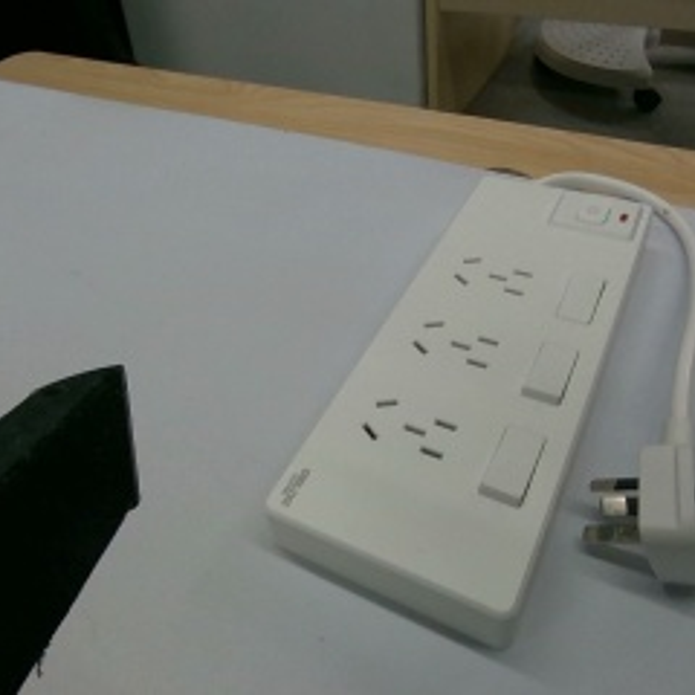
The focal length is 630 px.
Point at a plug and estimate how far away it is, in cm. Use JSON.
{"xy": [658, 522], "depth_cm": 18.2}
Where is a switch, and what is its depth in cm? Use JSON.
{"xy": [519, 450], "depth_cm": 21.1}
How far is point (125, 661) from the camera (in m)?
0.199
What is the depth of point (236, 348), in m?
0.293
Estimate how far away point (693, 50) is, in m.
1.889
